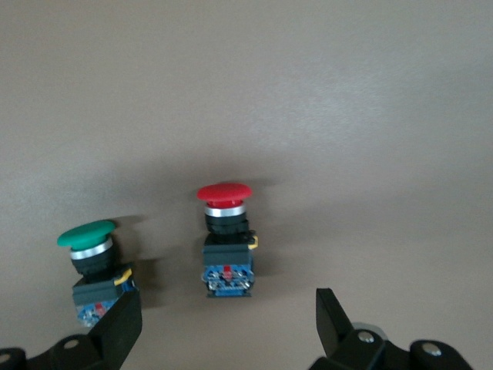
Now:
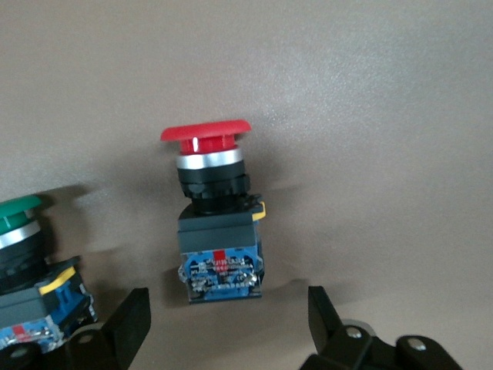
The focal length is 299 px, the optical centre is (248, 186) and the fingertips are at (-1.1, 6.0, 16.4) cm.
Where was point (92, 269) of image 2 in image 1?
[141, 270]
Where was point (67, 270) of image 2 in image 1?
[127, 270]
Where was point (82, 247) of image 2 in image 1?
[135, 255]
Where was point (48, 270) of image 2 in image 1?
[115, 269]
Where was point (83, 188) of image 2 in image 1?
[139, 218]
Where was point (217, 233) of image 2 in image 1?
[226, 255]
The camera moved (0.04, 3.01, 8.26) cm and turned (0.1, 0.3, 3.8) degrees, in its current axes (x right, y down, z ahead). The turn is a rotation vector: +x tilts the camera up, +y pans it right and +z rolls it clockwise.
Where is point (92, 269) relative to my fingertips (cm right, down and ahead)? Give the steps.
In image 1: (141, 270)
Lens distortion: small
With the camera's turn undone = (141, 270) rotated by (-0.1, -0.3, -3.8) degrees = (145, 278)
Disparity in x = 145 - 92 = 53 px
Pixels from centre = 145 - 248 = -103 px
Depth = (focal length · move right - pixels from centre · move ahead) / disparity = (299 · 0.04 - (-103) · 8.26) / 53 = (11.96 - (-850.78)) / 53 = 862.74 / 53 = 16.3 cm
Right of the camera = (x - centre x) · depth / focal length = (92 - 248) · 16.3 / 299 = -8.5 cm
Down from the camera = (y - centre y) · depth / focal length = (269 - 186) · 16.3 / 299 = 4.5 cm
Offset = (right, down, depth) - fingertips = (-8.5, 4.5, 16.3) - (-1.1, 6.0, 16.4) = (-7.4, -1.5, -0.1) cm
Between the fingers? no
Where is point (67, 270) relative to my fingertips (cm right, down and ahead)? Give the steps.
In image 1: (127, 270)
Lens distortion: small
With the camera's turn undone = (127, 270) rotated by (-0.1, -0.3, -3.8) degrees = (131, 279)
Disparity in x = 131 - 67 = 64 px
Pixels from centre = 131 - 248 = -117 px
Depth = (focal length · move right - pixels from centre · move ahead) / disparity = (299 · 0.04 - (-117) · 8.26) / 64 = (11.96 - (-966.42)) / 64 = 978.38 / 64 = 15.3 cm
Right of the camera = (x - centre x) · depth / focal length = (67 - 248) · 15.3 / 299 = -9.3 cm
Down from the camera = (y - centre y) · depth / focal length = (270 - 186) · 15.3 / 299 = 4.3 cm
Offset = (right, down, depth) - fingertips = (-9.3, 4.3, 15.3) - (-1.1, 6.0, 16.4) = (-8.2, -1.7, -1.1) cm
Between the fingers? no
